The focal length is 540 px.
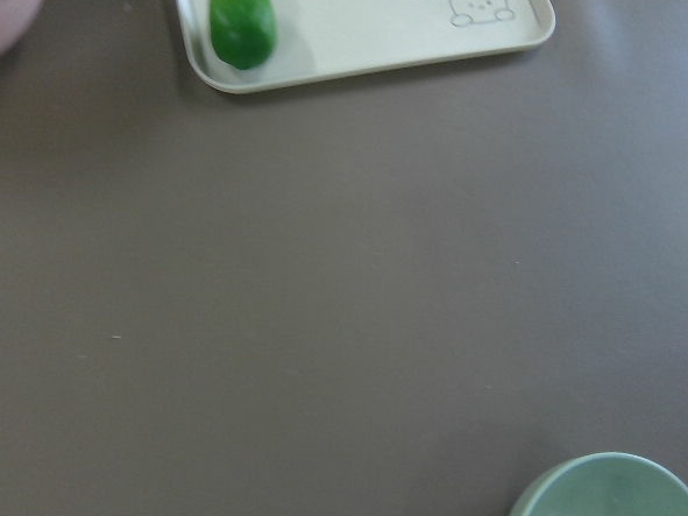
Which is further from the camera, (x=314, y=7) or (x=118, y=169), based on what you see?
(x=314, y=7)

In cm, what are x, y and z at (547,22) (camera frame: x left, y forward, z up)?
(-17.9, 47.6, 20.7)

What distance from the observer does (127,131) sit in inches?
15.21

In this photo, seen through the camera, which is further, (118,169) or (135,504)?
(118,169)

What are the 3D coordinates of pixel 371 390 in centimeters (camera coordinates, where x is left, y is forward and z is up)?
(-1.8, 35.0, -8.6)

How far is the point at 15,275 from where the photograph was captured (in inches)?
13.47

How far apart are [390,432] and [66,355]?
8.06 inches

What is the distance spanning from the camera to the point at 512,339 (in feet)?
1.24

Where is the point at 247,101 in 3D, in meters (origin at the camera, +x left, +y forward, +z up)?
(0.072, 0.408, 0.117)

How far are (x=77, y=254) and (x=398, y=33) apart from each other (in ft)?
0.98

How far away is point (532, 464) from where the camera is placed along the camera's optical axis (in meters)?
0.35

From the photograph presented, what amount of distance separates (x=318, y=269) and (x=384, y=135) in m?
0.12

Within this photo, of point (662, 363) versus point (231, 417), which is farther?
point (662, 363)

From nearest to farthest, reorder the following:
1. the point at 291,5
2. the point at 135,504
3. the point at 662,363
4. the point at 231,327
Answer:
the point at 135,504
the point at 231,327
the point at 662,363
the point at 291,5

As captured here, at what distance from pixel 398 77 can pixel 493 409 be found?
0.873 ft

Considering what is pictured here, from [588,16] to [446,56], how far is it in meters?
0.16

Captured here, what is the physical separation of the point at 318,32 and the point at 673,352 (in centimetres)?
36.5

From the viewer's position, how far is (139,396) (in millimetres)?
328

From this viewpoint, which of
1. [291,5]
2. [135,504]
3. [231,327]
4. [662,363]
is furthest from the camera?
[291,5]

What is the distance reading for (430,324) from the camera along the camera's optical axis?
1.219 ft

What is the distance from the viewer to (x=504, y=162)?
0.43 metres

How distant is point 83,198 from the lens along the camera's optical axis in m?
0.36

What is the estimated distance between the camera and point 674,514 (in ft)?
1.03
